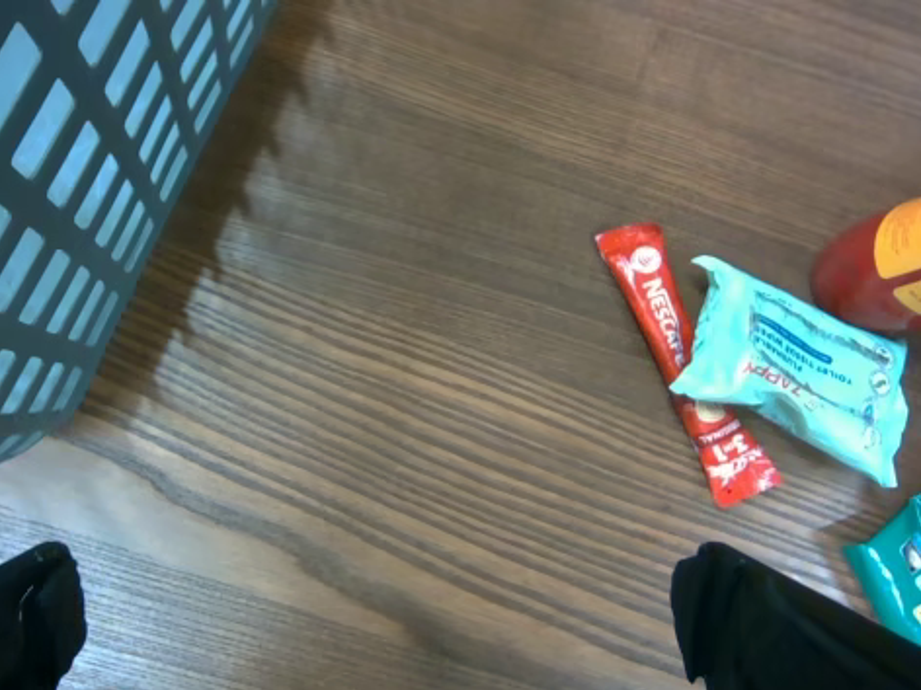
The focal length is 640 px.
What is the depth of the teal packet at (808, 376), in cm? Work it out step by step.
Real size ≈ 11.1 cm
Edges: (697, 327), (906, 419)
Size in the image = √((906 − 697)² + (419 − 327)²) = 228 px
Distance from the camera = focal length × real size ÷ size in the image = 640 × 11.1 ÷ 228 = 31.2 cm
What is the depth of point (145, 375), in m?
0.32
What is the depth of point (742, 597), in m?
0.08
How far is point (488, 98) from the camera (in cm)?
35.2
